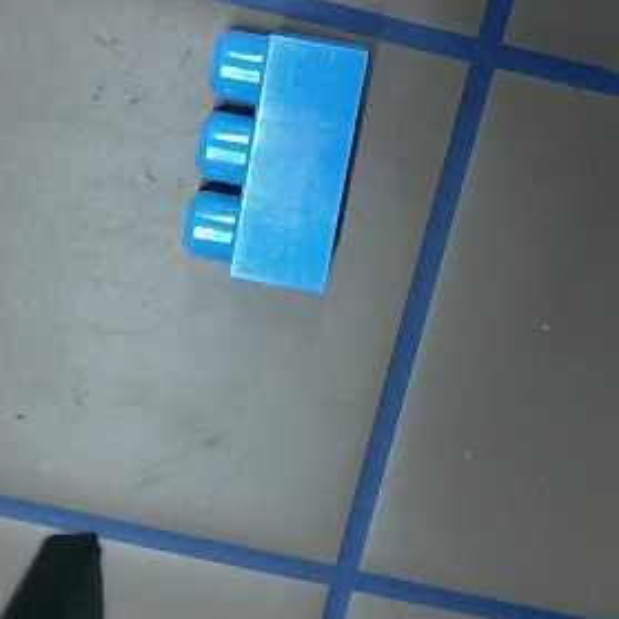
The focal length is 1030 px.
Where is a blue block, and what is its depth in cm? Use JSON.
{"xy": [285, 151], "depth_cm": 38.9}
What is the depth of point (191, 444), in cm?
44.3
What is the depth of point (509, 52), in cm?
41.5
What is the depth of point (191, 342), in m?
0.434
